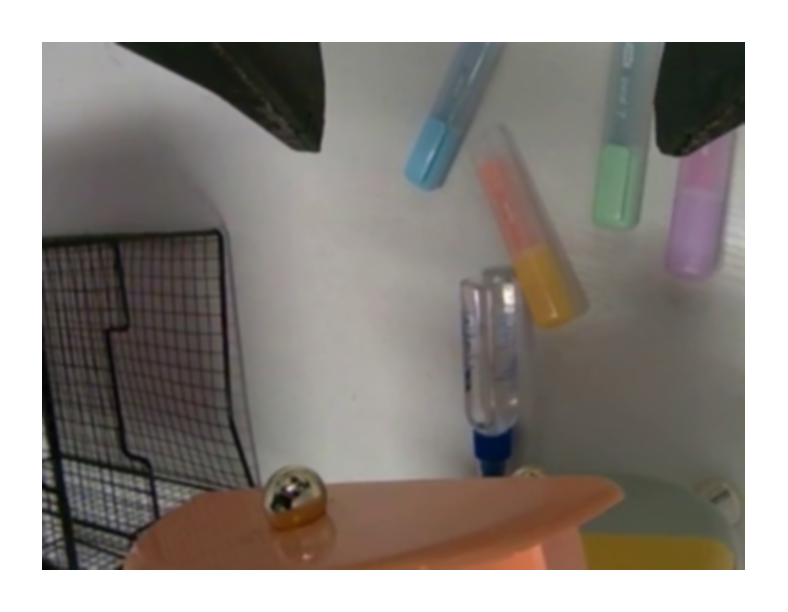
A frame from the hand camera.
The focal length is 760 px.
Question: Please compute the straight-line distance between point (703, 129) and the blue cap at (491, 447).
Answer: about 353 mm

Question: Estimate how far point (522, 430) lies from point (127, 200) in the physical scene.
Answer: about 398 mm

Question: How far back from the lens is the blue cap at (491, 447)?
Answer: about 454 mm

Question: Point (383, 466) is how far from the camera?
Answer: about 538 mm

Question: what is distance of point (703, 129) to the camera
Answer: about 119 mm

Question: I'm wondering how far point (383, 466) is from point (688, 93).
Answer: about 445 mm

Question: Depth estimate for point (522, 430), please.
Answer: about 461 mm

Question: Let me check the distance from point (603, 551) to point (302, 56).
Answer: about 249 mm

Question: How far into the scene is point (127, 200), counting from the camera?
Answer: about 660 mm

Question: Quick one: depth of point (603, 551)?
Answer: about 307 mm

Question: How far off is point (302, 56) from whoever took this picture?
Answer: about 125 mm

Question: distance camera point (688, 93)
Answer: about 122 mm

